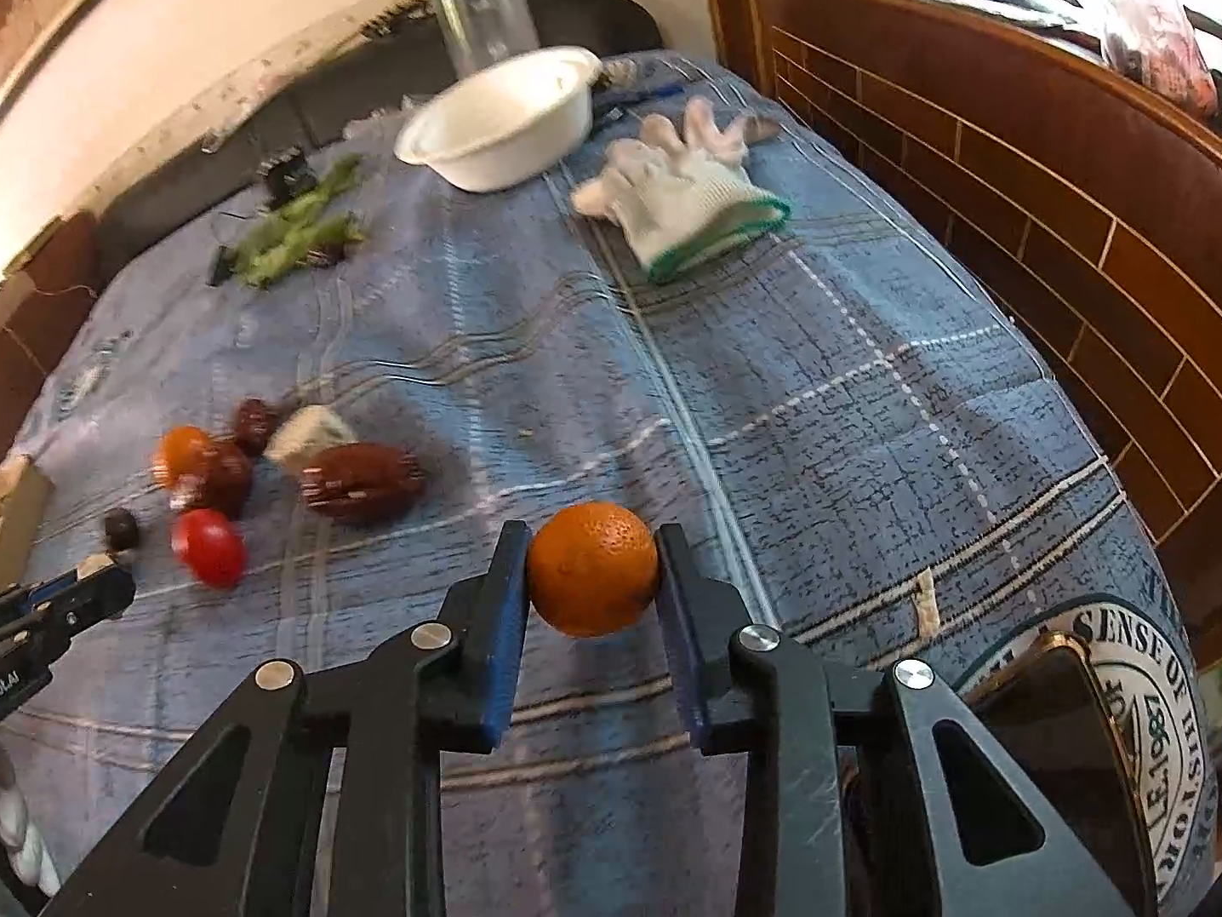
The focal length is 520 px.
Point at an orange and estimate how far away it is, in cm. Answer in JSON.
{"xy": [593, 568], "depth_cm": 10.3}
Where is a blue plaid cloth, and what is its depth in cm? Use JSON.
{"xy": [766, 368], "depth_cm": 17.2}
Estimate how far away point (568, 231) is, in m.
0.252
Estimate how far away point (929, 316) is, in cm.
16.4
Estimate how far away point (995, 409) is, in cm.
13.0
